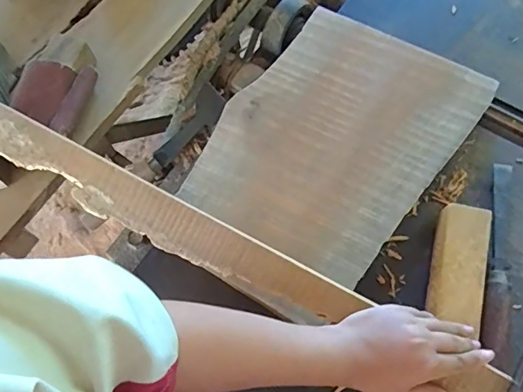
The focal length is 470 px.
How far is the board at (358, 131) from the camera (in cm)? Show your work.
Edge pixels: (399, 39), (280, 253)
True span ≈ 28.4 cm
Span in pixels = sqrt((399 - 280)^2 + (253 - 39)^2) = 245 px
Distance from the camera = focal length * true span / span in pixels = 470 * 28.4 / 245 = 54.5 cm
